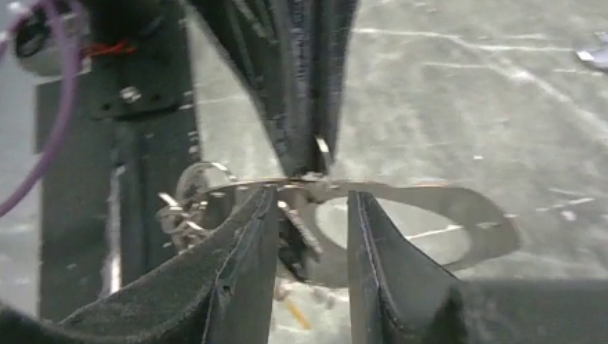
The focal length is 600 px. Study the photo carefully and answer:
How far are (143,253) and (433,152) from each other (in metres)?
0.225

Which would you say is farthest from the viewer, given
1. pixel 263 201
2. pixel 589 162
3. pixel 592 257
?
pixel 589 162

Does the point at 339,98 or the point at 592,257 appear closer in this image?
the point at 339,98

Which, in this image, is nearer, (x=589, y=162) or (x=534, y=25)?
(x=589, y=162)

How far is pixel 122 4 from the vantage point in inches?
18.24

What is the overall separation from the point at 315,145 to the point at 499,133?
318 millimetres

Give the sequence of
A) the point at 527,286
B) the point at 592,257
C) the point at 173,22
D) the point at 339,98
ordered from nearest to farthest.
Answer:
the point at 527,286 → the point at 339,98 → the point at 592,257 → the point at 173,22

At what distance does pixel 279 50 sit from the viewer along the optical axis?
0.538 ft

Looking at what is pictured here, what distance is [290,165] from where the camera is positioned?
17.7 cm

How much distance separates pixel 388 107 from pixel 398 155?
43mm

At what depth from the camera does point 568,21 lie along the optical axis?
491 mm

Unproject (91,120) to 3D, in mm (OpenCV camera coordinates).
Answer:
(-168, -41, 484)

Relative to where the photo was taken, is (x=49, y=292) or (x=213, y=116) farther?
(x=213, y=116)

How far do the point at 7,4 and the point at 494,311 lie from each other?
604 mm

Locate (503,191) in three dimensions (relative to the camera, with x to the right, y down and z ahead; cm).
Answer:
(14.7, 1.4, 43.4)

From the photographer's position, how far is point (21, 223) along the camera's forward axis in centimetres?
45.4

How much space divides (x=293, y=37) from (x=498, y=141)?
330 millimetres

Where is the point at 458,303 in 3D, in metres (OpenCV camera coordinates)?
(0.009, 0.008, 0.036)

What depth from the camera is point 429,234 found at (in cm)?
42.6

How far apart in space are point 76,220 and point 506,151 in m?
0.323

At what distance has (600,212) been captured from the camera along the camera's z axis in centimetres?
42.1

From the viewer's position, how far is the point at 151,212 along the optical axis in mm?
450

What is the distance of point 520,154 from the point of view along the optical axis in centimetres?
44.5
